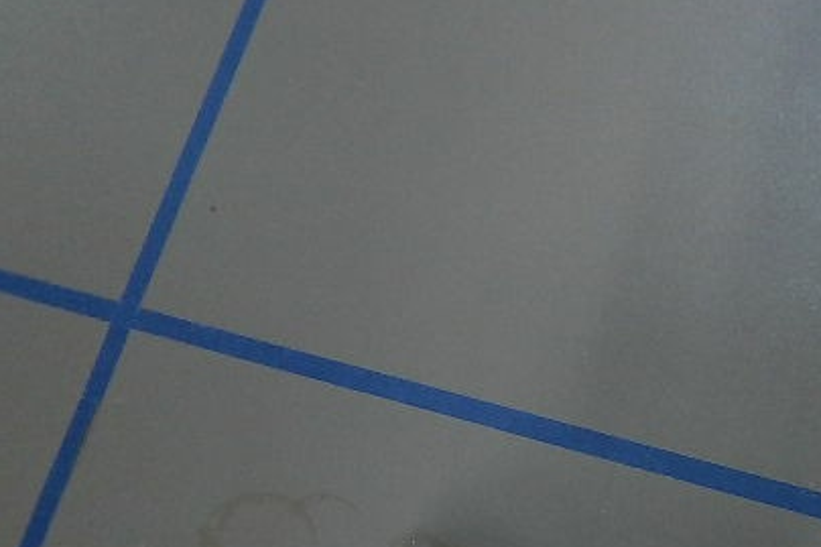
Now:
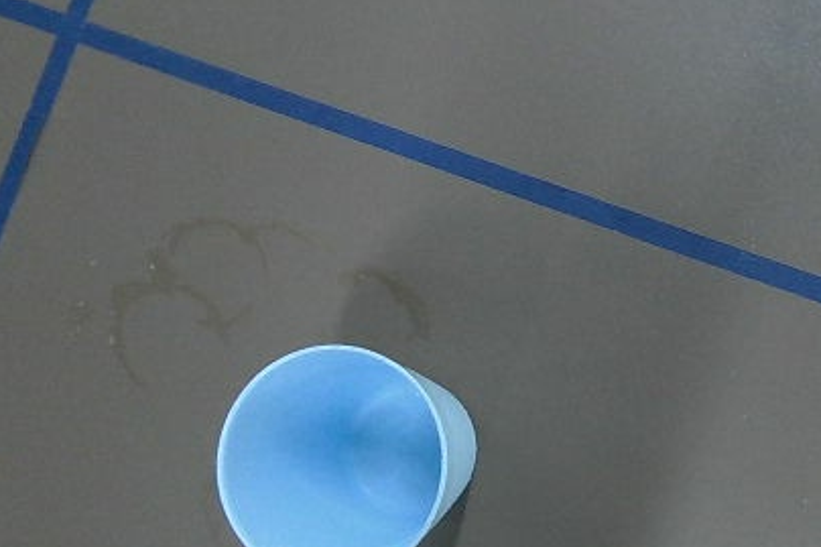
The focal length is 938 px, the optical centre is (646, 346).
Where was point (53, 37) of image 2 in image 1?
[107, 325]
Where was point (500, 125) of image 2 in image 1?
[546, 378]
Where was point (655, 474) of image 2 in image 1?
out of view
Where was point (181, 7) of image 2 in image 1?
[231, 286]
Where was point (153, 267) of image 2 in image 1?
[202, 546]
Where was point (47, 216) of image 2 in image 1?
[98, 501]
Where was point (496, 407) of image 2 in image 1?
out of view
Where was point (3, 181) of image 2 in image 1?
[55, 469]
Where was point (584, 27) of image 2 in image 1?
[622, 277]
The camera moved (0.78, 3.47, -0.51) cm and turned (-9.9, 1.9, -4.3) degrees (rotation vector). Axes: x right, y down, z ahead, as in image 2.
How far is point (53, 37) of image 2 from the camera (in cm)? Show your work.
Same point in image 1: (107, 325)
Lens distortion: small
Without the rotation = (107, 325) rotated by (9.9, -1.9, 4.3) degrees = (61, 115)
Disparity in y = 115 − 37 = 78 px
Pixels from centre = 115 − 346 = -231 px
Depth = (focal length × move down − pixels from centre × move ahead) ÷ disparity = (938 × 3.47 − (-231) × (-0.51)) ÷ 78 = (3254.86 − 117.81) ÷ 78 = 3137.05 ÷ 78 = 40.2 cm
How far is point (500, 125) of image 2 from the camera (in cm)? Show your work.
Same point in image 1: (546, 378)
Lens distortion: small
Without the rotation = (546, 378) rotated by (9.9, -1.9, 4.3) degrees = (517, 206)
Disparity in y = 206 − 125 = 81 px
Pixels from centre = 206 − 346 = -140 px
Depth = (focal length × move down − pixels from centre × move ahead) ÷ disparity = (938 × 3.47 − (-140) × (-0.51)) ÷ 81 = (3254.86 − 71.4) ÷ 81 = 3183.46 ÷ 81 = 39.3 cm
